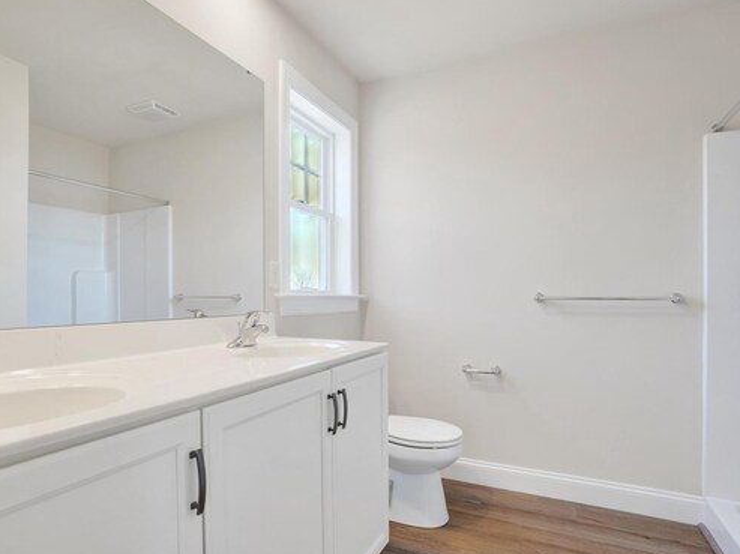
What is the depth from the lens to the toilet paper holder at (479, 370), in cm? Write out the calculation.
Edges: (461, 370), (501, 371)
Real size parallel to the image plane ≈ 22.0 cm
Size in pixels = √((501 - 461)² + (371 - 370)²) = 40 px
Focal length ≈ 430 px
Depth = focal length × real size / size in pixels = 430 × 22.0 / 40 = 236.5 cm
